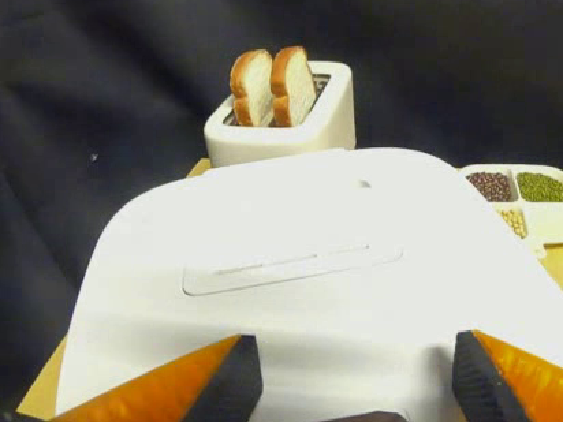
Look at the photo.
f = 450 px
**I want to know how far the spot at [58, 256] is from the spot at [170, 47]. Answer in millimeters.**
approximately 530 millimeters

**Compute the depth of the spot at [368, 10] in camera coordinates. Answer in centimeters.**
approximately 52.7 centimeters

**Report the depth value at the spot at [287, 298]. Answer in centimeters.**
approximately 22.2 centimeters

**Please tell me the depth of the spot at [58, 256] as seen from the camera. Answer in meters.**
approximately 0.824 meters

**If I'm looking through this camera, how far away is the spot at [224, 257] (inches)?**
approximately 10.0 inches

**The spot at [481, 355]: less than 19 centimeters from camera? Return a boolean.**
true

